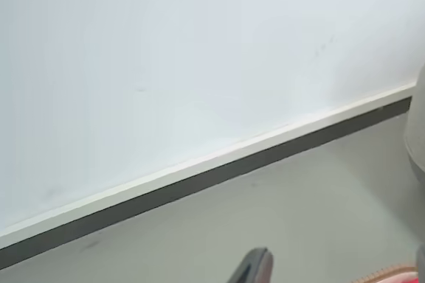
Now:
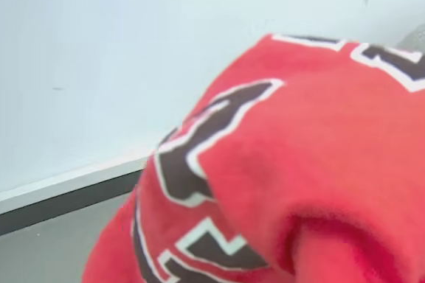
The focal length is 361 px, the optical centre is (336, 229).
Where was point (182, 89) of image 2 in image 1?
[256, 91]
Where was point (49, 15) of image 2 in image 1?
[154, 36]
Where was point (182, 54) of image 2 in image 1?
[256, 60]
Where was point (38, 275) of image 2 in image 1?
[146, 253]
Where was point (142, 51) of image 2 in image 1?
[224, 61]
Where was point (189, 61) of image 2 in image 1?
[261, 66]
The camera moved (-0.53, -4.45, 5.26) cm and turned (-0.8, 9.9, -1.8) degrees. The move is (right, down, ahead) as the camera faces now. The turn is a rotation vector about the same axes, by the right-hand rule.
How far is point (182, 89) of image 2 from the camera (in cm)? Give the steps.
Same point in image 1: (256, 91)
Lens distortion: small
Corrected for the turn = (256, 91) rotated by (0.8, -9.9, 1.8) degrees = (191, 74)
Disparity in y = 74 − 89 = -15 px
Pixels from centre = 74 − 229 = -155 px
Depth = (focal length × move down − pixels from centre × move ahead) ÷ disparity = (361 × (-4.45) − (-155) × 5.26) ÷ (-15) = (-1606.45 − (-815.3)) ÷ (-15) = -791.15 ÷ (-15) = 52.7 cm
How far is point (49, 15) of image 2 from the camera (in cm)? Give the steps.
Same point in image 1: (154, 36)
Lens distortion: too large to triangulate
Estimated depth ≈ 37.0 cm
